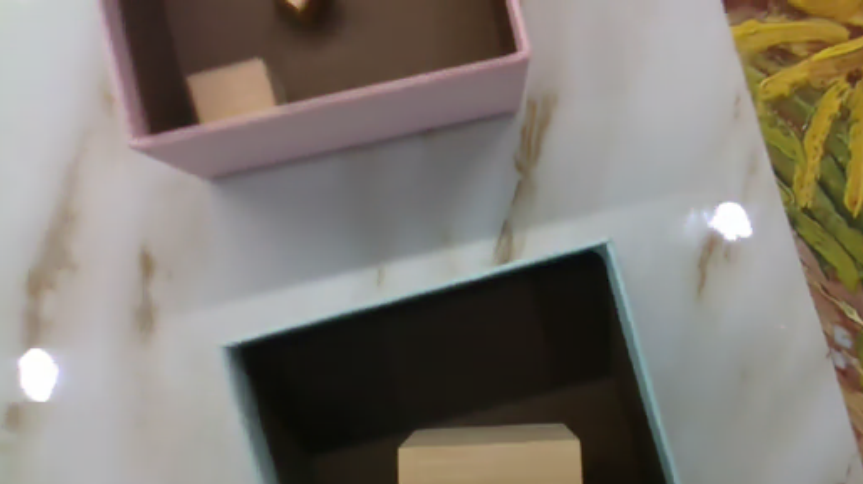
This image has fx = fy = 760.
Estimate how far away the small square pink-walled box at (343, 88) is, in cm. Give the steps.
Physical size ≈ 14.8 cm
Edges: (116, 88), (523, 88)
Apparent size = 523 - 116 = 407 px
Distance = focal length × physical size / apparent size = 760 × 14.8 / 407 = 27.6 cm
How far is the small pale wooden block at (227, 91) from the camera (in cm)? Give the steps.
Physical size ≈ 3.2 cm
Edges: (193, 100), (271, 81)
Apparent size = √((271 - 193)² + (100 - 81)²) = 80 px
Distance = focal length × physical size / apparent size = 760 × 3.2 / 80 = 30.4 cm
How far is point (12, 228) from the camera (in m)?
0.333
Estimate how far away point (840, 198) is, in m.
0.345
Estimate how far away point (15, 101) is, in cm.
33.2
